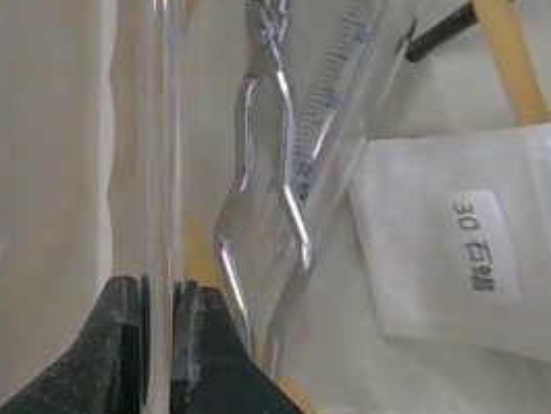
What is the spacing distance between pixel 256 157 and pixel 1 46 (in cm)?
13.1

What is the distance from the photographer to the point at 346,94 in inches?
10.43

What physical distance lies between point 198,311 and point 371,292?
0.15 m

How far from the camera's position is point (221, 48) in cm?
25.9

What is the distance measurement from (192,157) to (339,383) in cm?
8.3

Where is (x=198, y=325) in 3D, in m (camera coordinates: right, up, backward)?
(-0.010, -0.016, -0.119)

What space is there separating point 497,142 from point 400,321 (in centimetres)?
7.4

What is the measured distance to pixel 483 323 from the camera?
232mm

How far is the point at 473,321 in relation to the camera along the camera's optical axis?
0.23m

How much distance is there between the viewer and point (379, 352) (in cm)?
28.0

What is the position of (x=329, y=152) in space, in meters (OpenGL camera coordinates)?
(0.015, 0.016, -0.266)

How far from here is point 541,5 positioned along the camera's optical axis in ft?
0.86

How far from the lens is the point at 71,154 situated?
0.18m

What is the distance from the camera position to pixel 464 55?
0.873 feet

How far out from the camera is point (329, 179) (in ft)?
0.88

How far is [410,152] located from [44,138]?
0.358ft

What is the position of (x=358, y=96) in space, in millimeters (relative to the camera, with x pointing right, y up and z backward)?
(24, 32, -265)
